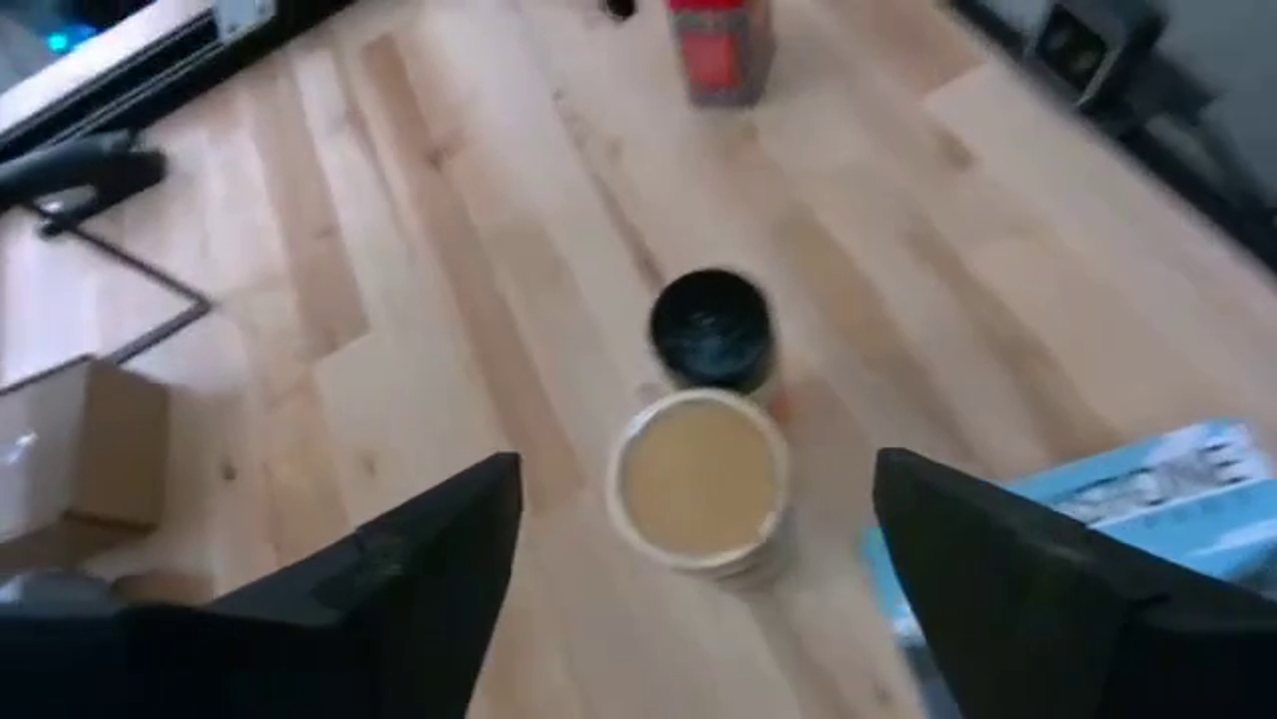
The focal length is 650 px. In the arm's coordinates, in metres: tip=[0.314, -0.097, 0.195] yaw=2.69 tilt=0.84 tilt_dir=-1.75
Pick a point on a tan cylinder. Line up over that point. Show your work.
Tan cylinder: at (697, 480)
Going straight down, the gripper lands at: (797, 599)
Gap right in the picture ≈ -0.020 m
Gap up in the picture ≈ 0.025 m
Picture right, in the arm's axes = (cos(yaw), sin(yaw)) = (cos(2.69), sin(2.69)) = (-0.900, 0.436)
Picture up, in the arm's axes = (-sin(yaw), cos(yaw)) = (-0.436, -0.900)
Move = gap right × picture right + gap up × picture up = -0.020 × (-0.900, 0.436) + 0.025 × (-0.436, -0.900) = (0.007, -0.031) m
Target = tip + move = (0.314, -0.097) + (0.007, -0.031) = (0.321, -0.128) m
Length of the move = √(0.007² + (-0.031)²) = 0.032 m
Lined up already (within 0.02 m)? 0.032 ≥ 0.02, so no
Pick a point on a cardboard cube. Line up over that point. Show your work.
Cardboard cube: at (72, 450)
Going straight down, the gripper lands at: (797, 599)
Gap right in the picture ≈ -0.386 m
Gap up in the picture ≈ 0.082 m
Picture right, in the arm's axes = (cos(yaw), sin(yaw)) = (cos(2.69), sin(2.69)) = (-0.900, 0.436)
Picture up, in the arm's axes = (-sin(yaw), cos(yaw)) = (-0.436, -0.900)
Move = gap right × picture right + gap up × picture up = -0.386 × (-0.900, 0.436) + 0.082 × (-0.436, -0.900) = (0.312, -0.242) m
Target = tip + move = (0.314, -0.097) + (0.312, -0.242) = (0.626, -0.339) m
Length of the move = √(0.312² + (-0.242)²) = 0.395 m
Lined up already (within 0.02 m)? 0.395 ≥ 0.02, so no
